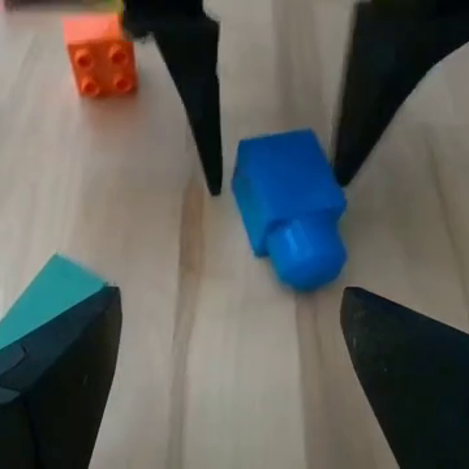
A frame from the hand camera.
Input: If the robot clears objects from right to left in the image, which does it pick first, the small blue square block at pixel (285,189) or the orange cube at pixel (100,50)? Format: JSON
Output: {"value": "the small blue square block"}
Input: To drag a cursor across this photo from the small blue square block at pixel (285,189) to the orange cube at pixel (100,50), which way would you move the mouse, right or left? Format: JSON
Output: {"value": "left"}
Input: Suppose you tipped the photo onto its side so its top edge faced right. Which of the small blue square block at pixel (285,189) or the orange cube at pixel (100,50) would sit nearer the right edge? Format: JSON
Output: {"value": "the orange cube"}
Input: After a quarter turn clockwise of the image, which of the small blue square block at pixel (285,189) or the orange cube at pixel (100,50) lies closer to the right edge? Format: JSON
Output: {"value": "the orange cube"}
